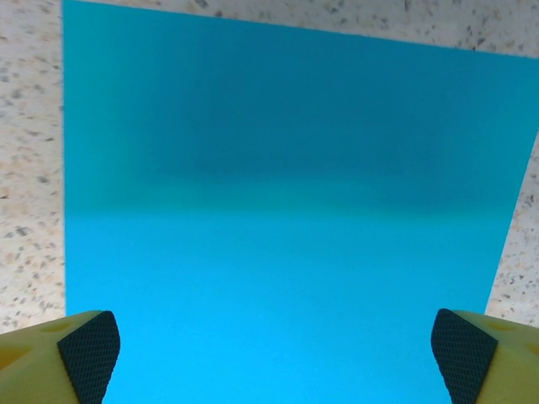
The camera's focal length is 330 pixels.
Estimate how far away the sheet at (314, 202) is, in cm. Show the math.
True size ≈ 18.9 cm
Edges: (66, 202), (514, 202)
Apparent size = 514 - 66 = 448 px
Distance = focal length * true size / apparent size = 330 * 18.9 / 448 = 13.9 cm
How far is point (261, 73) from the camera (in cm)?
12.8
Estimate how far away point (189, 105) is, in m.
0.131
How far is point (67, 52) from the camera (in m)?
0.128
